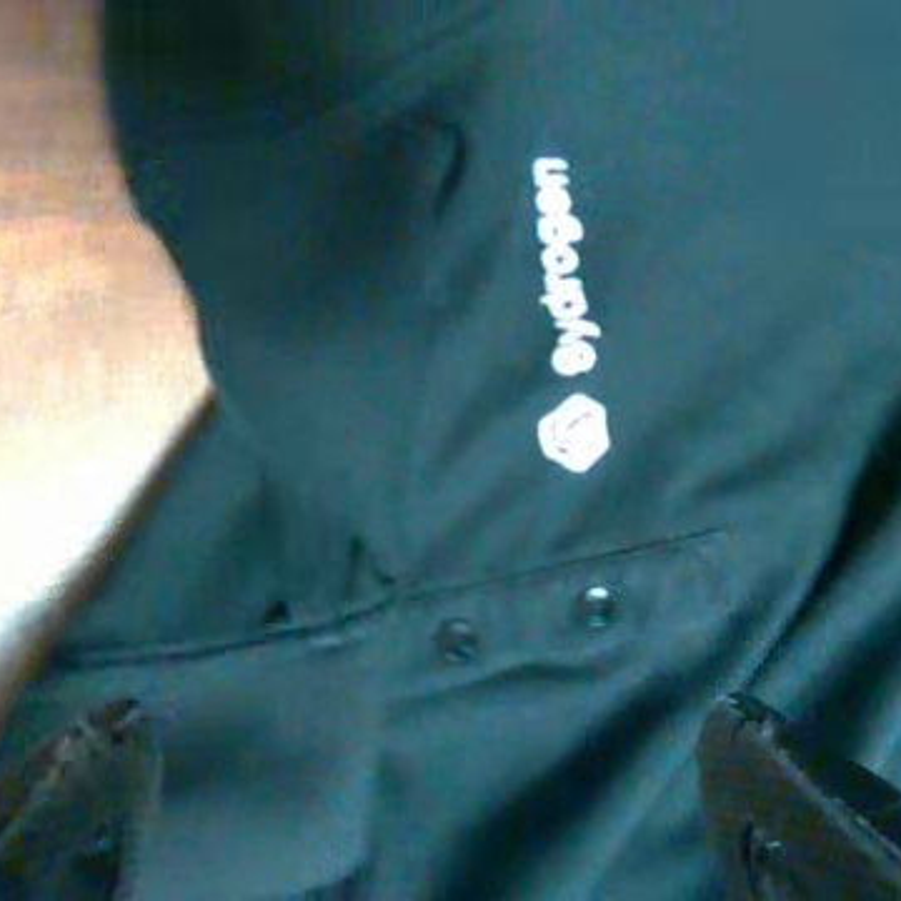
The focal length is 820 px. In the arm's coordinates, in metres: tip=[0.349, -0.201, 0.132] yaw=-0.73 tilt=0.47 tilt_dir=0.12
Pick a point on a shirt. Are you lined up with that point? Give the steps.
Shirt: at (712, 311)
Spot straight below the gripper: (270, 519)
Offset right in the picture ≈ 0.131 m
Offset up in the picture ≈ 0.059 m
Picture right, in the arm's axes = (cos(yaw), sin(yaw)) = (cos(-0.73), sin(-0.73)) = (0.745, -0.667)
Picture up, in the arm's axes = (-sin(yaw), cos(yaw)) = (0.667, 0.745)
Move = offset right × picture right + offset up × picture up = 0.131 × (0.745, -0.667) + 0.059 × (0.667, 0.745) = (0.137, -0.043) m
Target = tip + move = (0.349, -0.201) + (0.137, -0.043) = (0.486, -0.244) m
Distance to move = √(0.137² + (-0.043)²) = 0.144 m
Lined up (within 0.02 m)? 0.144 ≥ 0.02, so no
